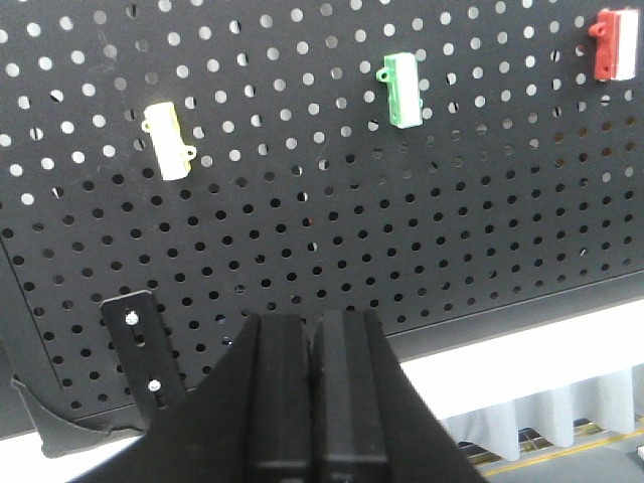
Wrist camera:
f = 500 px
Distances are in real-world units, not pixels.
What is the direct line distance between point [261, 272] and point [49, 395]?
5.8 in.

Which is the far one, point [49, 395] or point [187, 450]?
Point [49, 395].

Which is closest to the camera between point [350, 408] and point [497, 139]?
Point [350, 408].

